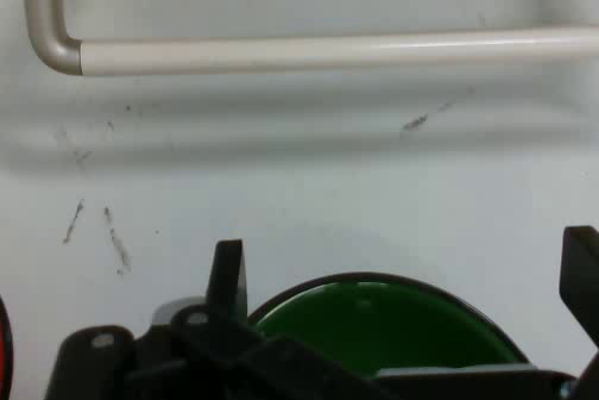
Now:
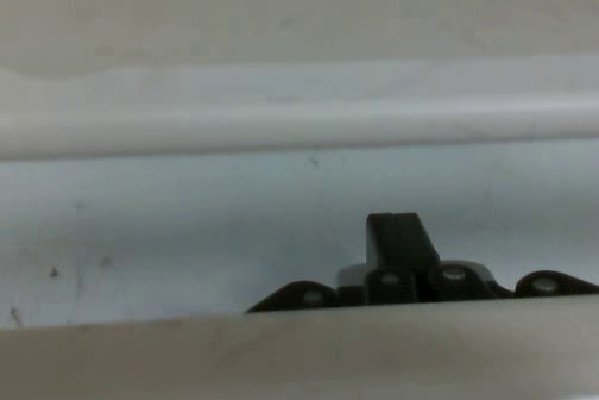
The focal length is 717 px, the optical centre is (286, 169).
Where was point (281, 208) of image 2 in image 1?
[240, 87]
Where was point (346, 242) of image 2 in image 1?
[273, 101]
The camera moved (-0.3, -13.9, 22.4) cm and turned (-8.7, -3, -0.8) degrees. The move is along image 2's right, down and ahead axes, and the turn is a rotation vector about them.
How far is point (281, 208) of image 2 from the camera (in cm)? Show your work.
In image 1: (240, 87)
Lens distortion: small
Corrected for the turn = (240, 87) rotated by (8.7, 3, 0.8) degrees = (279, -26)
Parallax in y = -26 - 208 = -234 px
Pixels from centre = -26 - 169 = -195 px
Depth = (focal length × move down - pixels from centre × move ahead) / parallax = (717 × (-13.9) - (-195) × 22.4) / (-234) = (-9966.3 - (-4368)) / (-234) = -5598.3 / (-234) = 23.9 cm
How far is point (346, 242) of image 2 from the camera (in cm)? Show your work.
In image 1: (273, 101)
Lens distortion: small
Corrected for the turn = (273, 101) rotated by (8.7, 3, 0.8) degrees = (313, -11)
Parallax in y = -11 - 242 = -253 px
Pixels from centre = -11 - 169 = -180 px
Depth = (focal length × move down - pixels from centre × move ahead) / parallax = (717 × (-13.9) - (-180) × 22.4) / (-253) = (-9966.3 - (-4032)) / (-253) = -5934.3 / (-253) = 23.5 cm
